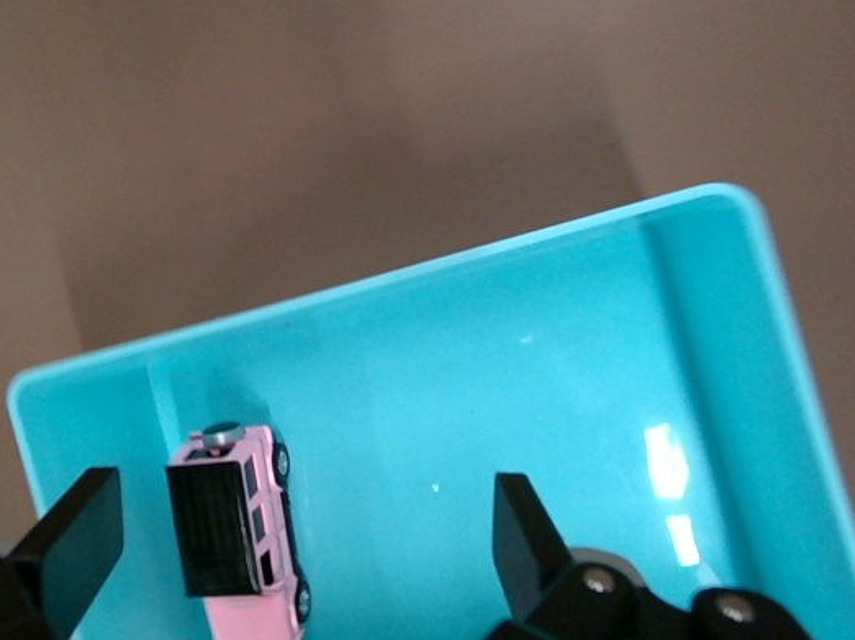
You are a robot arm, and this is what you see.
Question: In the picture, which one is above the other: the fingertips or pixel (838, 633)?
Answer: the fingertips

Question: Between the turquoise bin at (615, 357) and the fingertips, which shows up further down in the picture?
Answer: the fingertips

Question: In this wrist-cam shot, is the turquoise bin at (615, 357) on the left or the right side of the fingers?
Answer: right

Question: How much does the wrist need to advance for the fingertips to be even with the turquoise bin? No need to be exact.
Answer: 16 centimetres

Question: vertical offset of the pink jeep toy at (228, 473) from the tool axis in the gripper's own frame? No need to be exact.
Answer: 7 centimetres down

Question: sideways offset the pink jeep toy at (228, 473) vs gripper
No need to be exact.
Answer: 5 centimetres to the left

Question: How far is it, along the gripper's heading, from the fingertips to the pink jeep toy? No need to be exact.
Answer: 15 centimetres

